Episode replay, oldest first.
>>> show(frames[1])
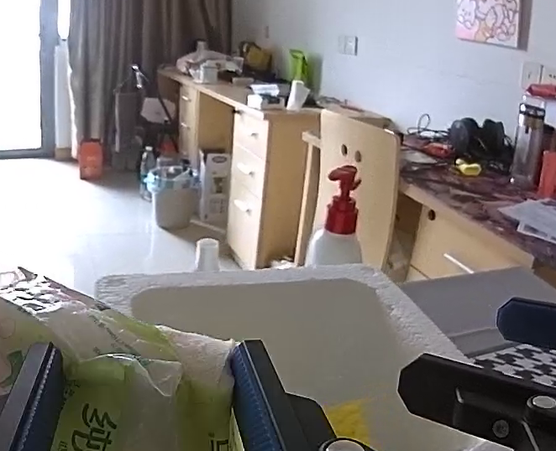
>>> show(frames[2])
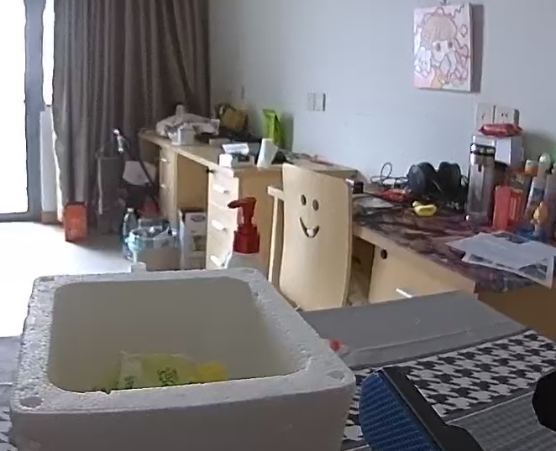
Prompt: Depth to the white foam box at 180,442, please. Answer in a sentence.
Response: The camera sees the white foam box at 180,442 at a depth of 0.23 m.

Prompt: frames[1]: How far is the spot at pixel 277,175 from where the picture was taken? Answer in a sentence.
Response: The range from the camera to the spot at pixel 277,175 is 1.98 m.

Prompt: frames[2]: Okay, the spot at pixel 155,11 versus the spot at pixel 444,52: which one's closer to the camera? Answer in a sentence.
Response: Between the spot at pixel 155,11 and the spot at pixel 444,52, the one closer to the camera is the spot at pixel 444,52.

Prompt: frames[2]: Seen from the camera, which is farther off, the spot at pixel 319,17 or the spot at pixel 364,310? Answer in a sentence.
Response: Comparing the spot at pixel 319,17 with the spot at pixel 364,310, the object at greater depth is the spot at pixel 319,17.

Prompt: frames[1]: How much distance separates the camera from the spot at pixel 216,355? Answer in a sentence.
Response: Measured from the camera, the spot at pixel 216,355 is 0.12 m away.

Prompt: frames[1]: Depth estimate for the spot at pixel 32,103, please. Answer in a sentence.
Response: Along the camera's viewing axis, the spot at pixel 32,103 is 3.45 m out.

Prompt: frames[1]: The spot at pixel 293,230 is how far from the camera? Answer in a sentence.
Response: From where the picture was taken, the spot at pixel 293,230 is about 2.09 m away.

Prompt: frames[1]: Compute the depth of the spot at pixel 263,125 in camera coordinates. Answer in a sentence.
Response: Measured from the camera, the spot at pixel 263,125 is 1.94 m away.

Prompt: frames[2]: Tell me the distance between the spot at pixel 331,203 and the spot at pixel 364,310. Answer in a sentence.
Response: Measured point to point, the spot at pixel 331,203 and the spot at pixel 364,310 are 0.62 m apart.

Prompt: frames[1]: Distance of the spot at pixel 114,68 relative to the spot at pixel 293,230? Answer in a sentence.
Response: Measured point to point, the spot at pixel 293,230 and the spot at pixel 114,68 are 2.16 m apart.

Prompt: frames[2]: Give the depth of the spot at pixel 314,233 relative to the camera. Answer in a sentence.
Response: Looking through the camera, the spot at pixel 314,233 is about 1.45 m away.

